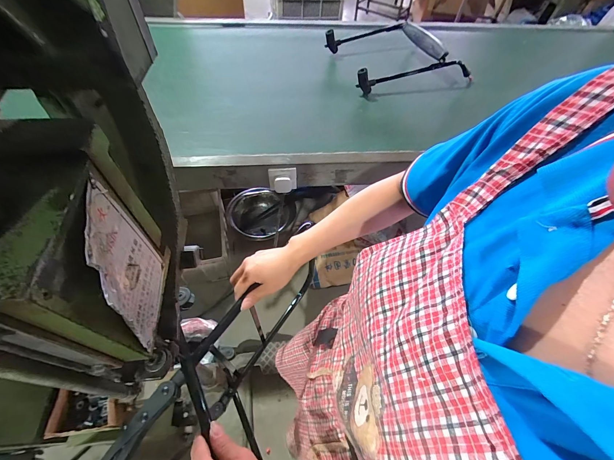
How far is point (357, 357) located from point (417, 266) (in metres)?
0.125

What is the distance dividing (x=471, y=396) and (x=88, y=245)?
21.4cm

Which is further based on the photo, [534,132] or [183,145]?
[183,145]

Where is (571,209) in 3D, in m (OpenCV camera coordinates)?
(0.139, -0.011, 0.149)

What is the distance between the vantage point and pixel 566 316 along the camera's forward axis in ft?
0.450

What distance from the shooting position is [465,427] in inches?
6.12

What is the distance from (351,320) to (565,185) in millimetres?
228

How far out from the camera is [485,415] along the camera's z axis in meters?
0.145

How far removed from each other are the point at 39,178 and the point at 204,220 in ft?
5.586

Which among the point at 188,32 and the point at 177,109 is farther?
the point at 188,32

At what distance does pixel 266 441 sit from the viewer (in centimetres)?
109.1

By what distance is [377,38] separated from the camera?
1319 mm

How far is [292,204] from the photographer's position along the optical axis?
5.579 feet

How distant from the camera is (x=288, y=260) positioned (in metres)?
0.457

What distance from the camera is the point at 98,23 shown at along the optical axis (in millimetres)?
151

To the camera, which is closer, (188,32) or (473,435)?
(473,435)

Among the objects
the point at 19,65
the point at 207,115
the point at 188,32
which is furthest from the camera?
the point at 188,32

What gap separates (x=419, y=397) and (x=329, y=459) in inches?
12.44

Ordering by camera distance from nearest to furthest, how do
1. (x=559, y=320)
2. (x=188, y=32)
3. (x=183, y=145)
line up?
1. (x=559, y=320)
2. (x=183, y=145)
3. (x=188, y=32)

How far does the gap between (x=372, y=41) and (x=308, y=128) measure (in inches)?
23.91

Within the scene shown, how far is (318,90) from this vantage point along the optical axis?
117.3cm

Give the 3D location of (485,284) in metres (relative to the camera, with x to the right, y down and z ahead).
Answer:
(0.112, 0.034, 0.176)

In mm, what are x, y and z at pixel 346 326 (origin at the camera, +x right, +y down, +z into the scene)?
(47, 116, 336)
